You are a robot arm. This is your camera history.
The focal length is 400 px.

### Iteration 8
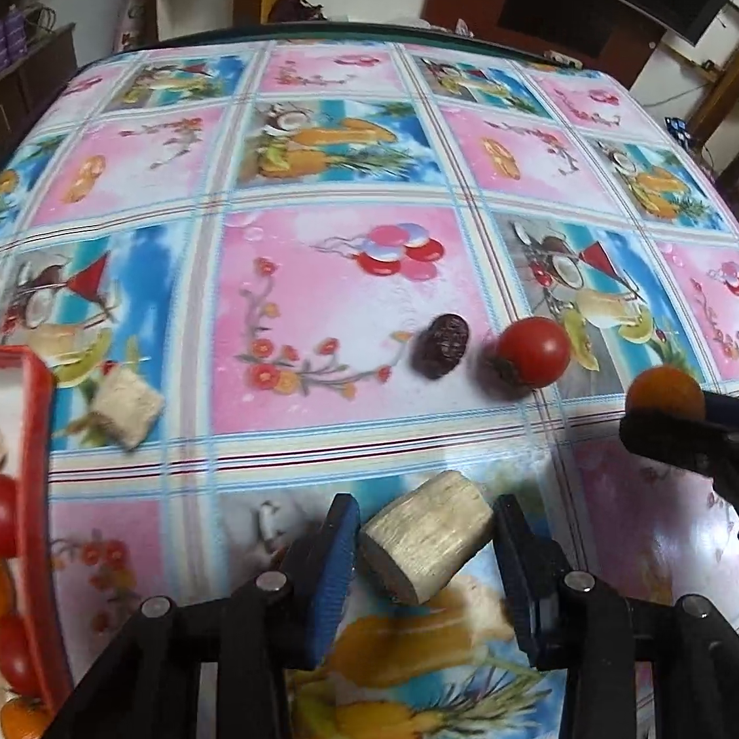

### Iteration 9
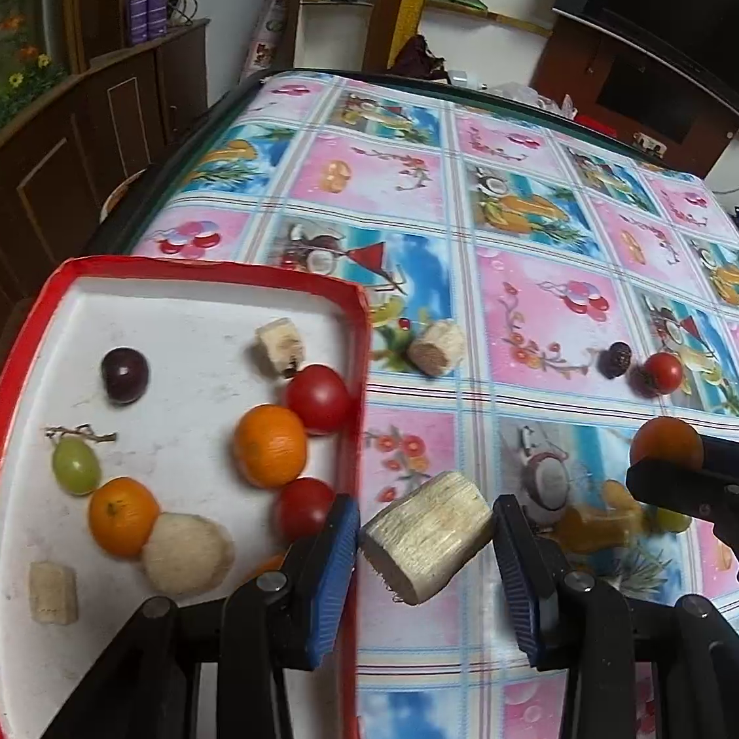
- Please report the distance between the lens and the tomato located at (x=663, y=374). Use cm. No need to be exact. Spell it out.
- twenty-four centimetres
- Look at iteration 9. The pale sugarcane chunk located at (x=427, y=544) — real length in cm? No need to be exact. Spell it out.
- four centimetres
